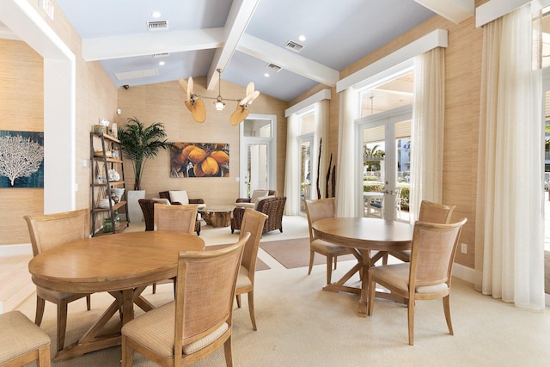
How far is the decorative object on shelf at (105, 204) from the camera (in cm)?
538.3
